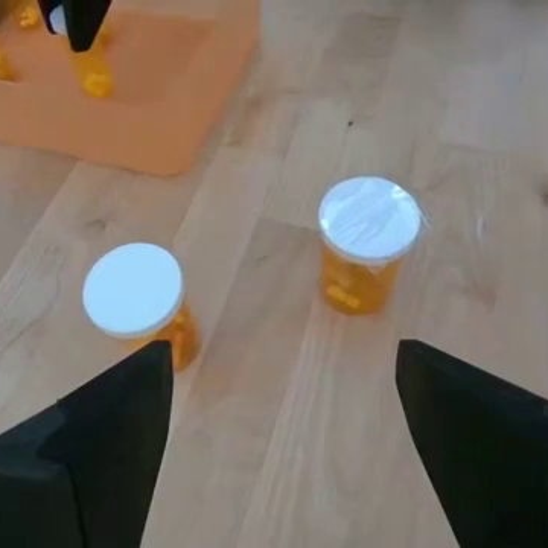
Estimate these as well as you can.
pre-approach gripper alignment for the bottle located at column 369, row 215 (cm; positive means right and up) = [4.6, 0.7]
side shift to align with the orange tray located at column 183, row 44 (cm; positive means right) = -6.0
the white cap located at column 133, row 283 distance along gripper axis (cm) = 10.5
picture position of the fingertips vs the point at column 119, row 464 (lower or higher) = higher
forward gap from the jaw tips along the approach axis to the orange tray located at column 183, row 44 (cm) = 34.1
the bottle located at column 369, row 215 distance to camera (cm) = 22.0
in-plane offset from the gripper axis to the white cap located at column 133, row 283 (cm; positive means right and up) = [-5.9, -2.0]
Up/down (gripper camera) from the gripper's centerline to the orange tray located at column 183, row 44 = up
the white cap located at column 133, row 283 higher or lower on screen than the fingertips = higher
